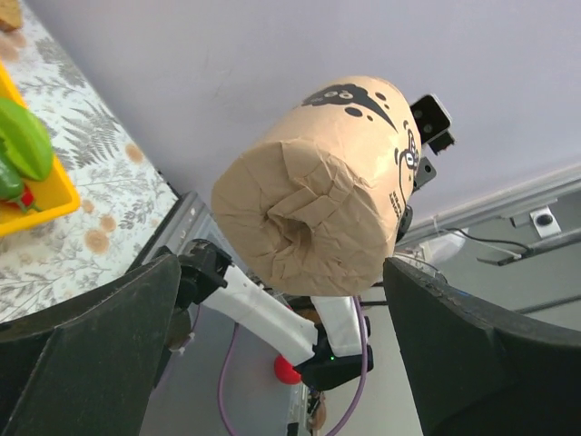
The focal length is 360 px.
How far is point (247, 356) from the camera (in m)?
0.756
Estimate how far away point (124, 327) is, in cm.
9.8
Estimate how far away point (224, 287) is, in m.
0.514
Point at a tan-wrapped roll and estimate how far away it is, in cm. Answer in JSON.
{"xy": [310, 204], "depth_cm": 17.3}
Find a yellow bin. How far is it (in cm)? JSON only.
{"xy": [55, 194], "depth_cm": 44.0}
